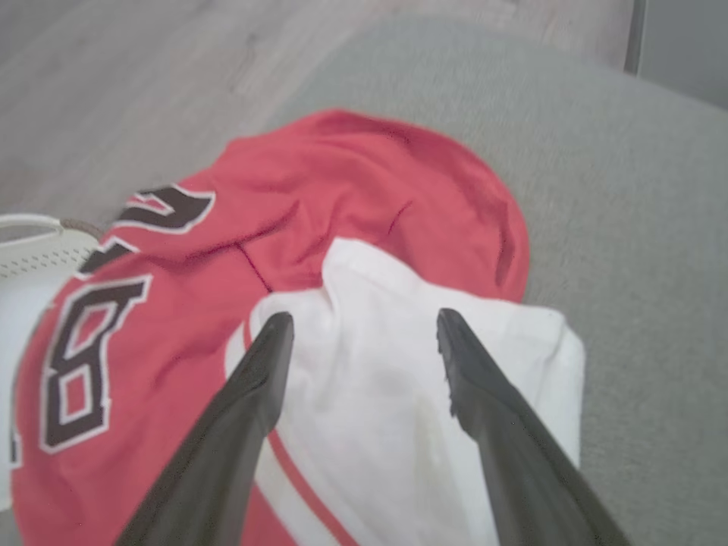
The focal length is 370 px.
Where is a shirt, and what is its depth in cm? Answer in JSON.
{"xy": [364, 183], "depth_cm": 19.2}
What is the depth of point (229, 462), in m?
0.067
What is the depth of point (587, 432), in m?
0.153
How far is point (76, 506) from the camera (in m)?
0.120
